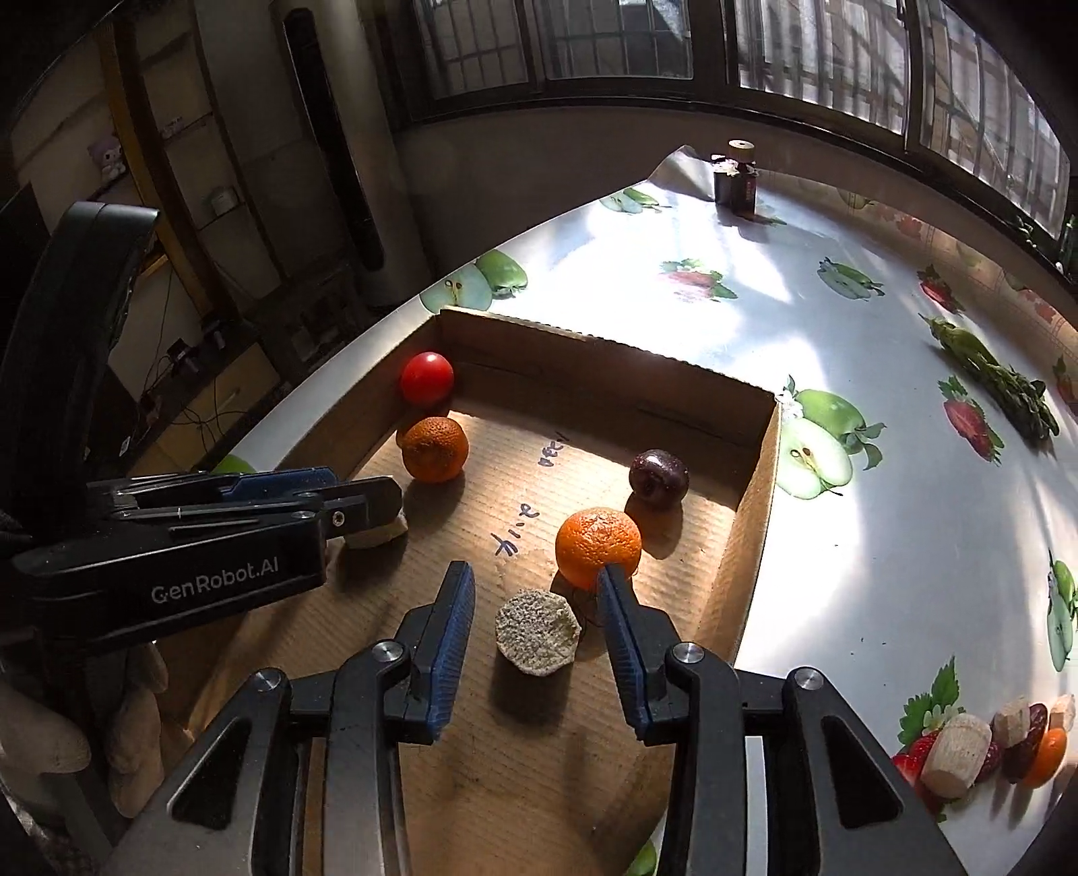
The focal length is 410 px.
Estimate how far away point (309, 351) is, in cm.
145.9
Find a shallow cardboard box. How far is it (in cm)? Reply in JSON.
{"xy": [755, 513], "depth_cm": 14.4}
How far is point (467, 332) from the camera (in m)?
0.240
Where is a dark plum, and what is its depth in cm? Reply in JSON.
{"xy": [659, 477], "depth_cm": 16.8}
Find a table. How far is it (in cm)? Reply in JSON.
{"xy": [876, 418], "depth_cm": 19.3}
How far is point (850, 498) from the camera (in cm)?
16.7
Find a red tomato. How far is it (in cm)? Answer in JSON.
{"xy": [426, 378], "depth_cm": 22.3}
